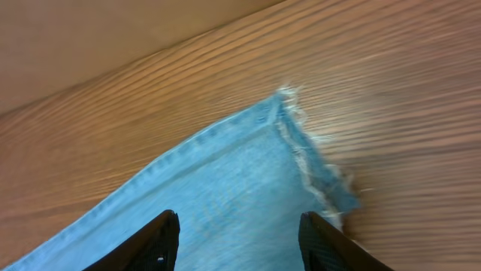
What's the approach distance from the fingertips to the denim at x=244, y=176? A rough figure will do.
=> 0.13 metres
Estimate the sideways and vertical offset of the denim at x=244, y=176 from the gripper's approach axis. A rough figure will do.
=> Right: 0.01 metres / down: 0.06 metres
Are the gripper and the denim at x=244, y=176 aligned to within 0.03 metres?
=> No
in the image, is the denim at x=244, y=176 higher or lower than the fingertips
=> Higher
